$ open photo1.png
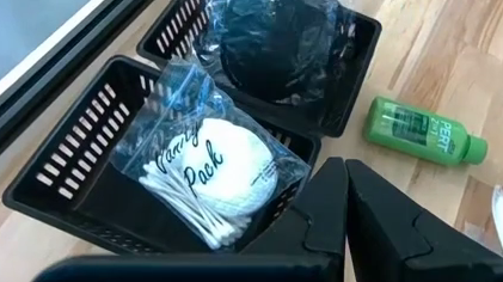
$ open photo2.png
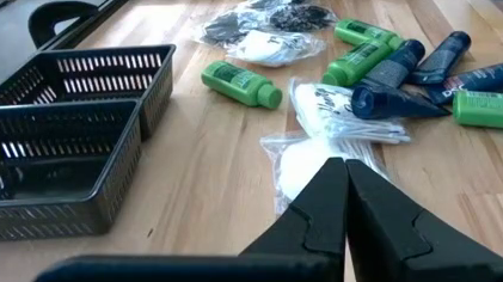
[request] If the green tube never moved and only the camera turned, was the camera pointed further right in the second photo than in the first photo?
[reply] yes
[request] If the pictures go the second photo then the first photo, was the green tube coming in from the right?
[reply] no
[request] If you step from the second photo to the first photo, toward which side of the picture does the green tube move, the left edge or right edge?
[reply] right edge
